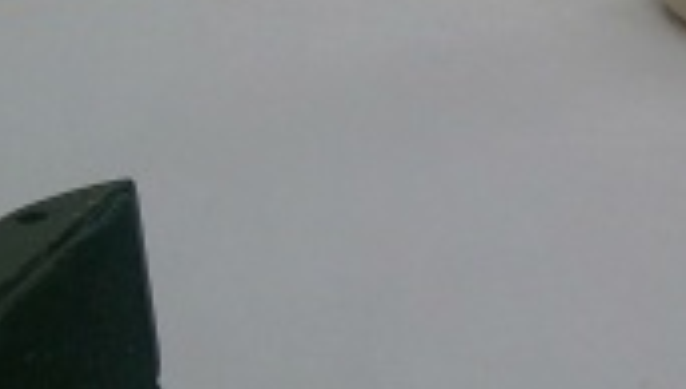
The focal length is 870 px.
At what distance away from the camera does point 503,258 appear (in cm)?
24.2

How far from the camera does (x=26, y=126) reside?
12.16 inches

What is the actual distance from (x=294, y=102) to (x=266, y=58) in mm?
37

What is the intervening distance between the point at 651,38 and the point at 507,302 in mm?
186

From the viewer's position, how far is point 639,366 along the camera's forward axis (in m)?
0.204

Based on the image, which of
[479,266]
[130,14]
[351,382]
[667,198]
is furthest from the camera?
[130,14]

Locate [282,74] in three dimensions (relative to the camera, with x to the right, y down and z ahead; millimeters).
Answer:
(-21, -45, 337)

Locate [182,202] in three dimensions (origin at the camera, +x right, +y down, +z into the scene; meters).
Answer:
(-0.046, 0.002, 0.270)

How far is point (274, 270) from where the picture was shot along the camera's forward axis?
24.2cm

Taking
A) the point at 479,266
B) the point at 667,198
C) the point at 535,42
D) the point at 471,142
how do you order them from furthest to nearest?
1. the point at 535,42
2. the point at 471,142
3. the point at 667,198
4. the point at 479,266

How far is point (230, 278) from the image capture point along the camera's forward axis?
240 millimetres

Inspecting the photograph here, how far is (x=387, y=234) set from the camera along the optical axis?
25.2cm

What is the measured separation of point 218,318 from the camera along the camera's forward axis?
0.227m

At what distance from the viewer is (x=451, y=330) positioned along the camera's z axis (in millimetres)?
219

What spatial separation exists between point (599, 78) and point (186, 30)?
16.8 cm

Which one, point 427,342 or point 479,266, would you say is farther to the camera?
point 479,266

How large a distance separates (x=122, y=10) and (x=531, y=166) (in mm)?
199

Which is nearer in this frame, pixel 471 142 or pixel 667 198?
pixel 667 198

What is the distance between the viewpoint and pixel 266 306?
230mm

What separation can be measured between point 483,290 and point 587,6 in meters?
0.205

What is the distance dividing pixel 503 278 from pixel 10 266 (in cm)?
17.3

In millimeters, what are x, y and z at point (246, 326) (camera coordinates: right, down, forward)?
(-23, 33, 224)

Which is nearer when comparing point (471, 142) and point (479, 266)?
point (479, 266)
